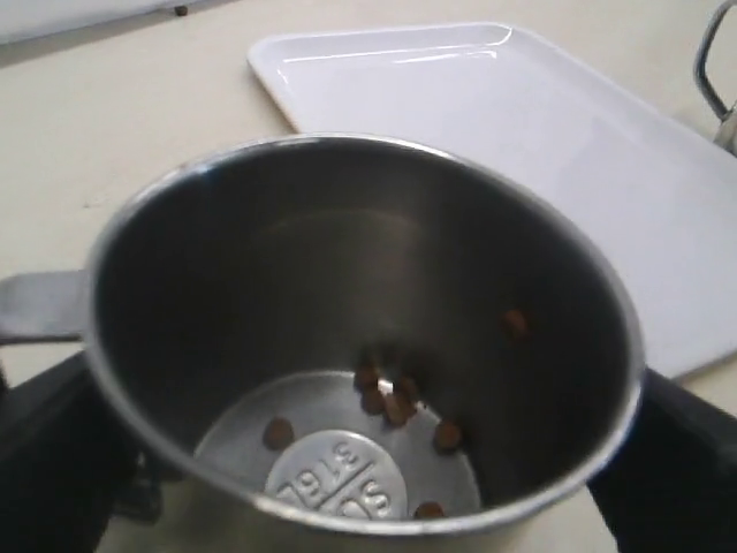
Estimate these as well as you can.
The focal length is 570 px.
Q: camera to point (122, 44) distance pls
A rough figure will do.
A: Point (122, 44) appears at a camera distance of 32 cm.
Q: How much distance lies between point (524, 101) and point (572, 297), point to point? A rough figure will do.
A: Point (524, 101) and point (572, 297) are 23 cm apart.
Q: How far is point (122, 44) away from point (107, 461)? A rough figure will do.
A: The Euclidean distance from point (122, 44) to point (107, 461) measures 28 cm.
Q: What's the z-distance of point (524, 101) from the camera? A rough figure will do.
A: Along the camera's viewing axis, point (524, 101) is 31 cm out.
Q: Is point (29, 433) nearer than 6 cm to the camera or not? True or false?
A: False.
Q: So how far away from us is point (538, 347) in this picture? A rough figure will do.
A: Point (538, 347) sits 11 cm from the camera.
